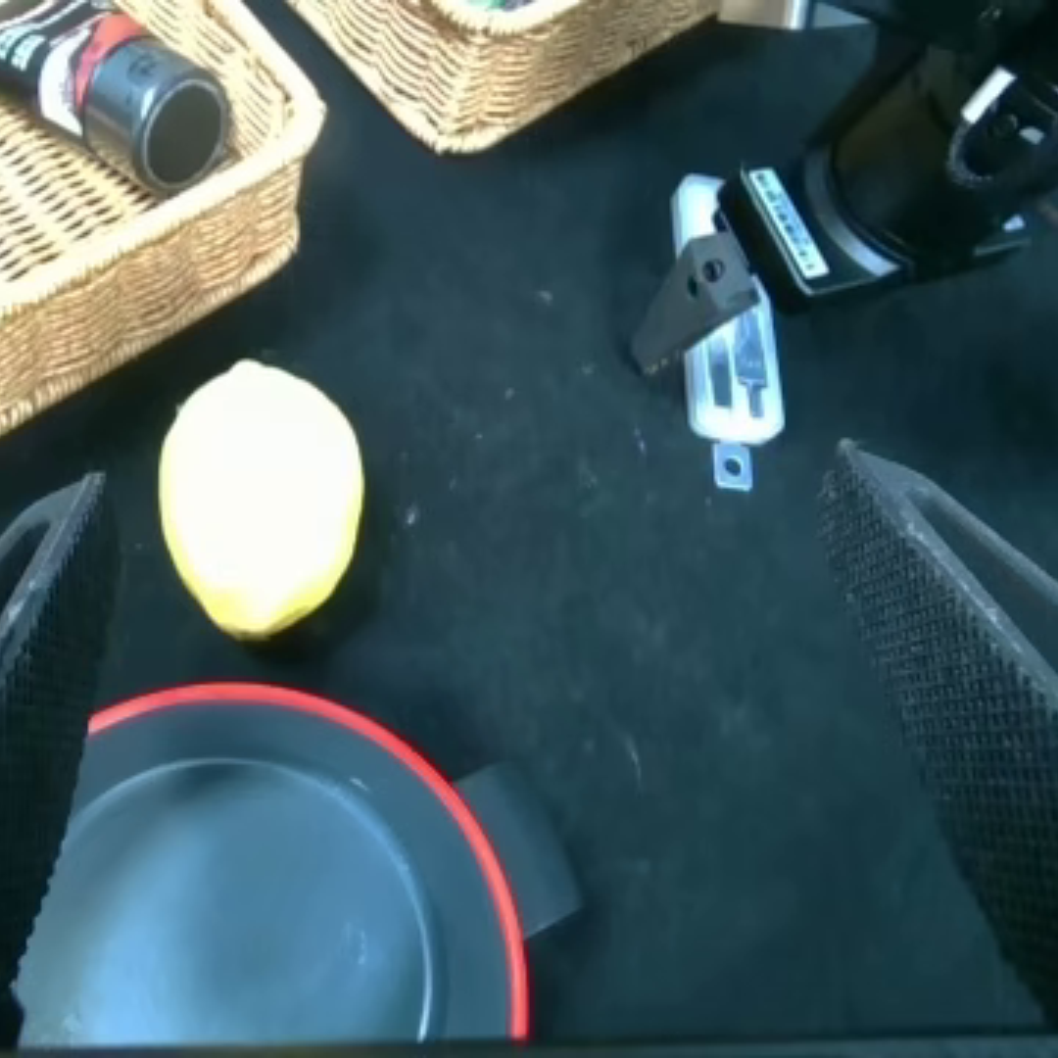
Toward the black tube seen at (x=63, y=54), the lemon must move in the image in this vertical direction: up.
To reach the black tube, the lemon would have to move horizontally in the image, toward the left.
